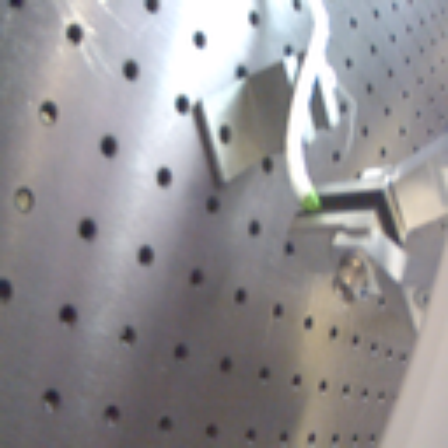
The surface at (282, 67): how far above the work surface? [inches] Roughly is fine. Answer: 1
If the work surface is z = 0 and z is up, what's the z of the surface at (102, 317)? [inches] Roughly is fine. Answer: 0
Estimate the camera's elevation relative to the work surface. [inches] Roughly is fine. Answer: 5
